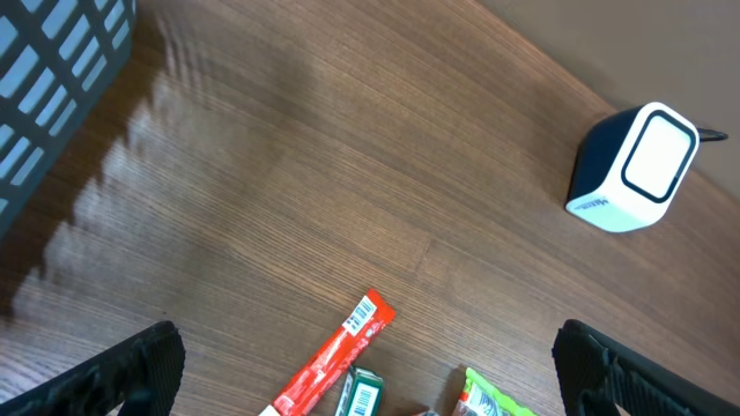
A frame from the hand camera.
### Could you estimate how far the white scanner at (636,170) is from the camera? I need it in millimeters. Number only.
382

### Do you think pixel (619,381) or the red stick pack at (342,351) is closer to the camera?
pixel (619,381)

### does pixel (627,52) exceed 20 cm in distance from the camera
yes

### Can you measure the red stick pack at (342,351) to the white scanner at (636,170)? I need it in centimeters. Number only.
34.4

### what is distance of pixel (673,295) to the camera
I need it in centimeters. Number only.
47.3

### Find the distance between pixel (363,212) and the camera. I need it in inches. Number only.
13.8

